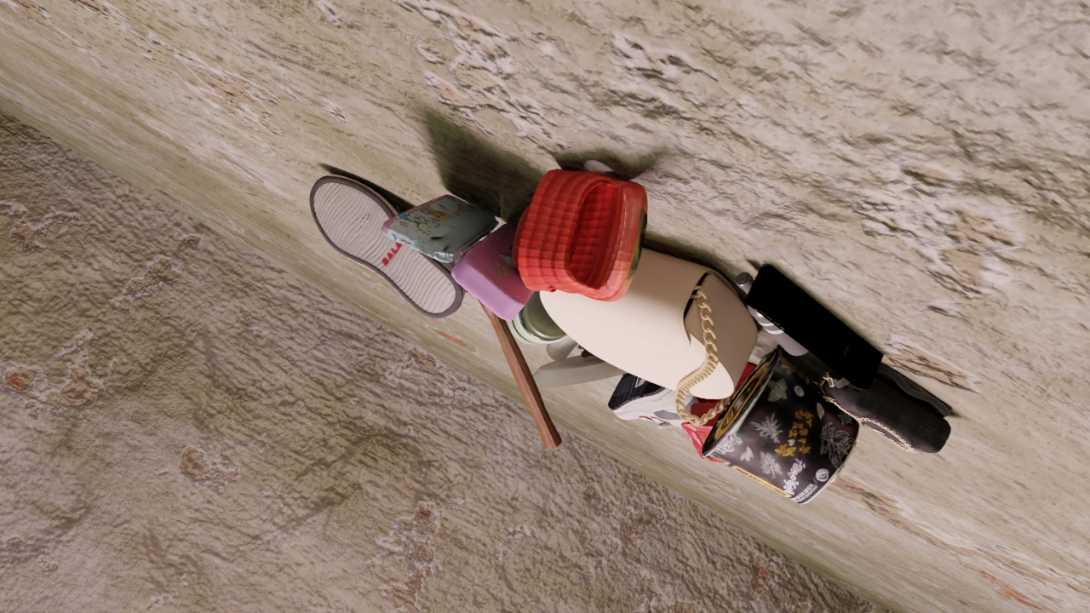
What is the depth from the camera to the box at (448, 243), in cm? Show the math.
Edges: (393, 216), (522, 308)
Actual size across the line of sight ≈ 15.9 cm
Apparent size = √((522 − 393)² + (308 − 216)²) = 158 px
Focal length ≈ 780 px
Depth = focal length × actual size / apparent size = 780 × 15.9 / 158 = 78.5 cm
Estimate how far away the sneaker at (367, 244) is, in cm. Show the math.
Edges: (312, 187), (463, 299)
Actual size across the line of sight ≈ 26.0 cm
Apparent size = √((463 − 312)² + (299 − 187)²) = 188 px
Depth = focal length × actual size / apparent size = 780 × 26.0 / 188 = 107.9 cm
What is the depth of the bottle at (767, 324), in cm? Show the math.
Edges: (737, 275), (796, 355)
Actual size across the line of sight ≈ 8.6 cm
Apparent size = √((796 − 737)² + (355 − 275)²) = 99 px
Depth = focal length × actual size / apparent size = 780 × 8.6 / 99 = 67.8 cm
